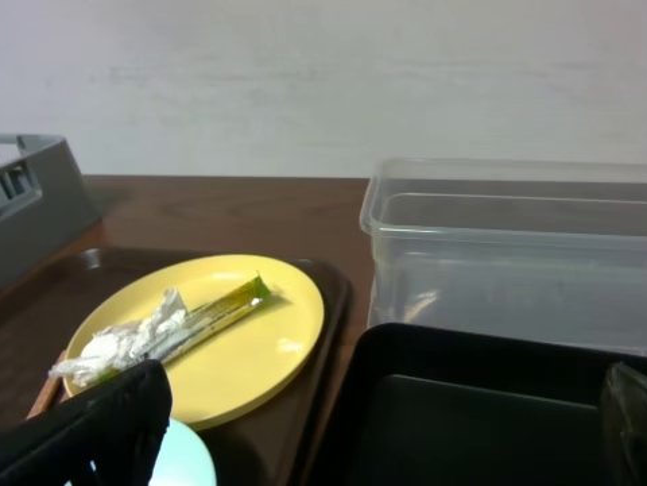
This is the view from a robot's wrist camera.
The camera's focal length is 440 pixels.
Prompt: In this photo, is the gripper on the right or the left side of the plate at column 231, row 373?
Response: Right

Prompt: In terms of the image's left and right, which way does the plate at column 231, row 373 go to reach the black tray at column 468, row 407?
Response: Right

